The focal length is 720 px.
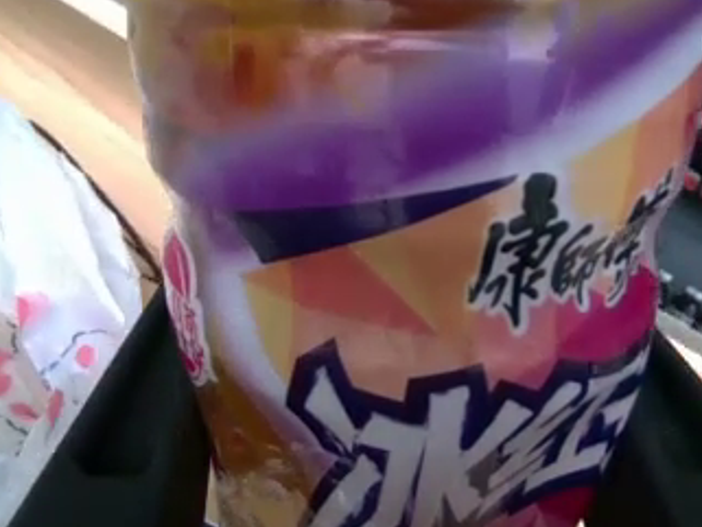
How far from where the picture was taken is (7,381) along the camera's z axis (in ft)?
1.18

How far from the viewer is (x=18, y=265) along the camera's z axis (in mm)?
380

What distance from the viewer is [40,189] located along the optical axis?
38.1 centimetres

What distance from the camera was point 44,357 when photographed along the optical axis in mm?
360

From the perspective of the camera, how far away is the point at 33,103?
0.64 meters

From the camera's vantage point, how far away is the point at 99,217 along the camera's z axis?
382 millimetres
